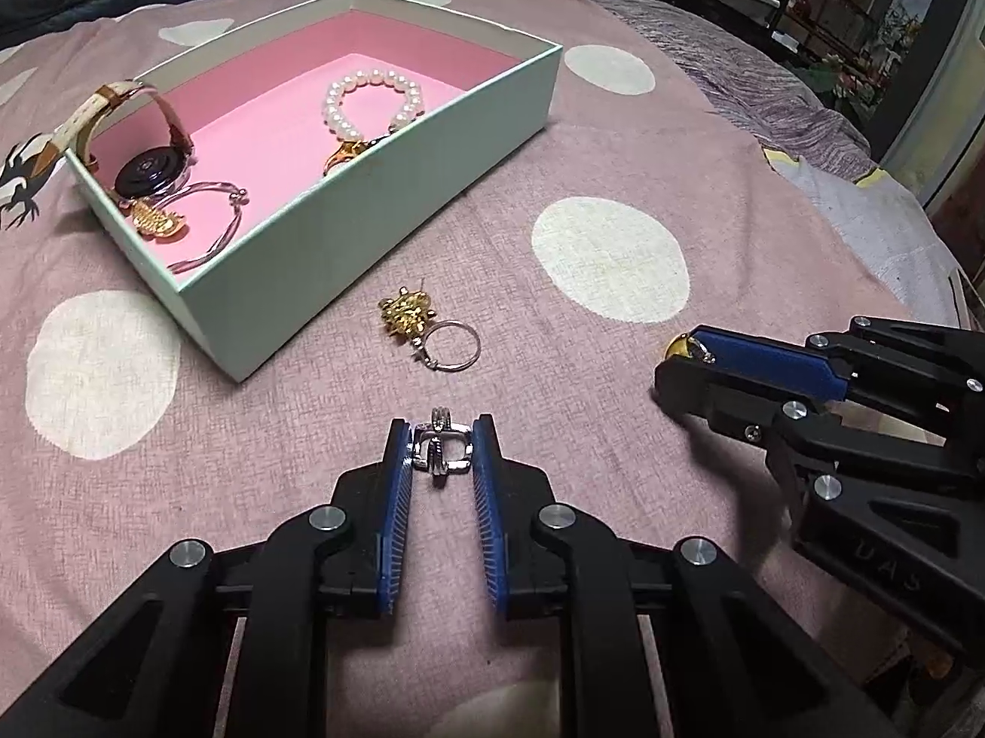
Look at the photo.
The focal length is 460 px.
In a horizontally flipped print of this photo, which half, right or left, should you tell a friend to check for the part of the pink-lined box at (249, 92)?
right

In a right-to-left scan of the image, is the pink-lined box at (249, 92) met after or before the midpoint?
after

